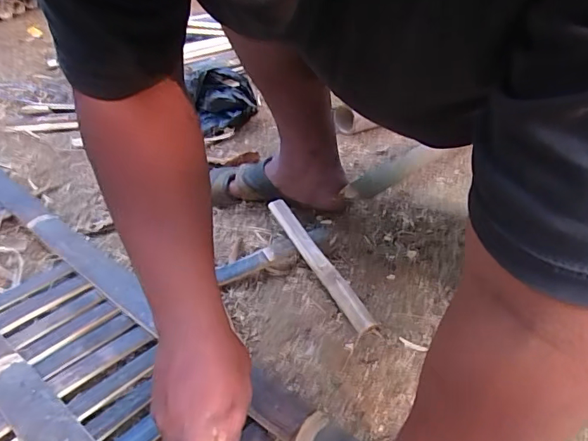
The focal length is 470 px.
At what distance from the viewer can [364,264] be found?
653mm

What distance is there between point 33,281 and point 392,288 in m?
0.49

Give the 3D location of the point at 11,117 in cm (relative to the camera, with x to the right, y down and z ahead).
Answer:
(-66.3, -24.3, 115.4)

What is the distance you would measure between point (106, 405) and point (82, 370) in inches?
2.04

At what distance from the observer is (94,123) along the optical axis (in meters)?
0.39

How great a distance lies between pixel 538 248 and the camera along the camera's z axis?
6.74 inches

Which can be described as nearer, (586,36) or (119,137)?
(586,36)

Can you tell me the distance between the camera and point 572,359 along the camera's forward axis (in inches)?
7.16

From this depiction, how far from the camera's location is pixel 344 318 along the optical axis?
56.9 cm

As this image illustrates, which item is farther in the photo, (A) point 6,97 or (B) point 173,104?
(A) point 6,97

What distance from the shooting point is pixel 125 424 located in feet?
1.54

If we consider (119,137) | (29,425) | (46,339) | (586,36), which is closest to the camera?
(586,36)

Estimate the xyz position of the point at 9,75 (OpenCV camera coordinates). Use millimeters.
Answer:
(-832, -427, 1439)

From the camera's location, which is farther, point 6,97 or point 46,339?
point 6,97

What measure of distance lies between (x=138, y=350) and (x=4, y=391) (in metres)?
0.13

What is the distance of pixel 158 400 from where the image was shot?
1.249 feet

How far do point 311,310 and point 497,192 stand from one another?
42.9 cm

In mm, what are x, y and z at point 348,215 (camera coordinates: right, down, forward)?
(87, -8, 740)

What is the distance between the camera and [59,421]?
45.4 centimetres

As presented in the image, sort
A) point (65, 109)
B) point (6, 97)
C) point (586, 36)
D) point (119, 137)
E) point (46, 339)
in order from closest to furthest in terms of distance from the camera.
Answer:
point (586, 36) < point (119, 137) < point (46, 339) < point (65, 109) < point (6, 97)

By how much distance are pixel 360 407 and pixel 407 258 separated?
0.23 meters

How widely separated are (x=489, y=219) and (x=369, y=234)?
0.51 metres

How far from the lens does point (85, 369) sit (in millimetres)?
517
